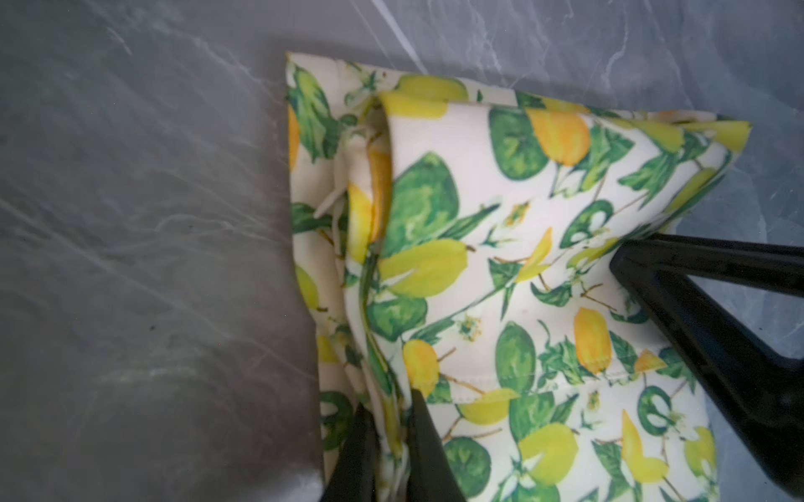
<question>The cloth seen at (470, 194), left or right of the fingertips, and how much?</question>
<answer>right by 0.019 metres</answer>
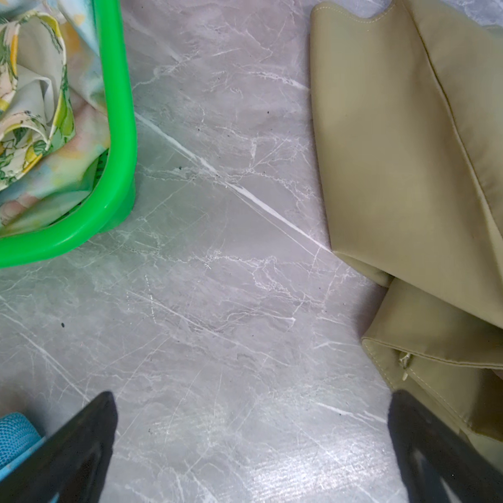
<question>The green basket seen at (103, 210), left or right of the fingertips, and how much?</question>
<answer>left by 0.088 metres</answer>
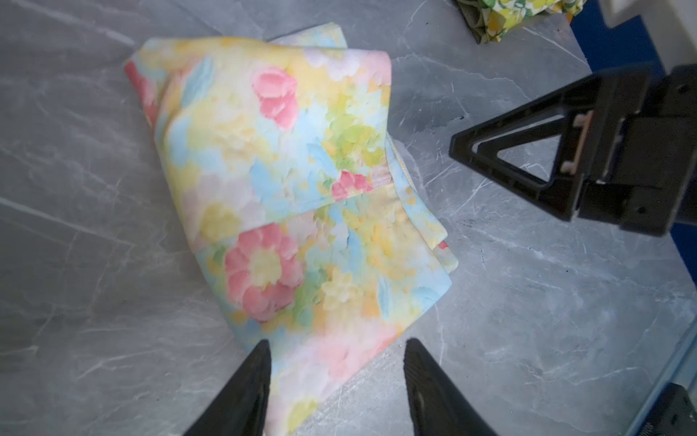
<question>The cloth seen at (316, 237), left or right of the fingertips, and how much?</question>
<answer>left by 0.018 metres</answer>
